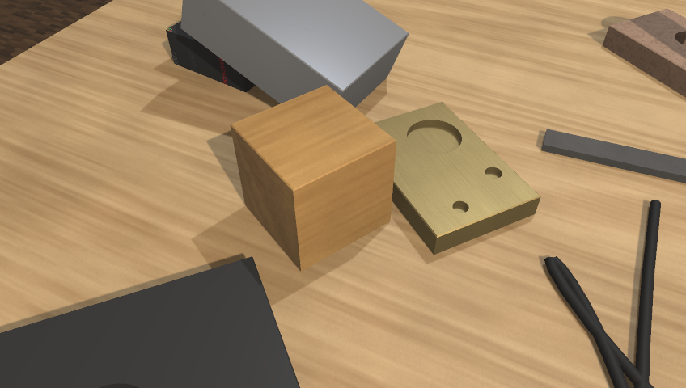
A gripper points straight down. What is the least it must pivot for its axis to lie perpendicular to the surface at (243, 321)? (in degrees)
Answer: 0
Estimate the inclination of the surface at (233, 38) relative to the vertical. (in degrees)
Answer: 0
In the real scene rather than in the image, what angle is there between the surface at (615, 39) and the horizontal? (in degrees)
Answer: 90
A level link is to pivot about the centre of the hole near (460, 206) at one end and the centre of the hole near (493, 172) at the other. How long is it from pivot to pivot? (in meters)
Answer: 0.03
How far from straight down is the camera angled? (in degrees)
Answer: 45
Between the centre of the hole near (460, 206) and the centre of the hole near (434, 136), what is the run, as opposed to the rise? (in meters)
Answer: 0.05
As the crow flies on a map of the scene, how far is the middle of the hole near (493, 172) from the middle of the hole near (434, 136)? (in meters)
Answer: 0.03
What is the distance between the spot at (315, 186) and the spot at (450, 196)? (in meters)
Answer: 0.07
